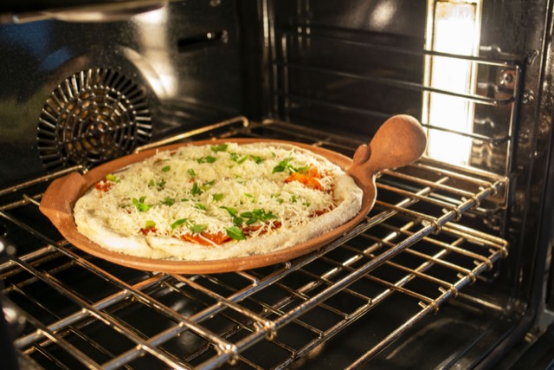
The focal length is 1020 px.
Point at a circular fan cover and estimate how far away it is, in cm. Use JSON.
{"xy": [93, 120], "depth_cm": 114.1}
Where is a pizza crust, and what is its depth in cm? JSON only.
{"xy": [224, 249], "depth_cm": 95.6}
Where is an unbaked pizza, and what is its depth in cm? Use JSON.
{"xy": [218, 202], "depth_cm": 104.3}
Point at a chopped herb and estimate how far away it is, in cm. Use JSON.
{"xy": [288, 167], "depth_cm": 111.1}
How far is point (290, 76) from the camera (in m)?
1.30
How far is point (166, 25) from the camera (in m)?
1.18
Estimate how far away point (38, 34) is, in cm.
107.0
